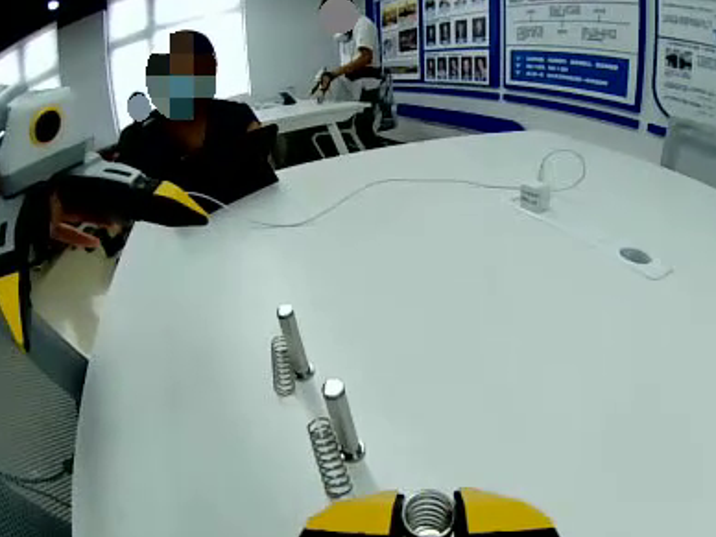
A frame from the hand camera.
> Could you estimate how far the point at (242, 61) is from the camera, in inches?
Roughly 155.4 in from the viewpoint.
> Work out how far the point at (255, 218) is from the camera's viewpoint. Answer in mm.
Around 602 mm.
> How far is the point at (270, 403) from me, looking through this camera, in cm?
It's roughly 26.0 cm from the lens.
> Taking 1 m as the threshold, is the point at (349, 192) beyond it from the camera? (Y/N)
N
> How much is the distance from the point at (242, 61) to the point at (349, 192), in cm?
Approximately 424.3 cm.
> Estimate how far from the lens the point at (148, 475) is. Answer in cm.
The depth is 21.1 cm.
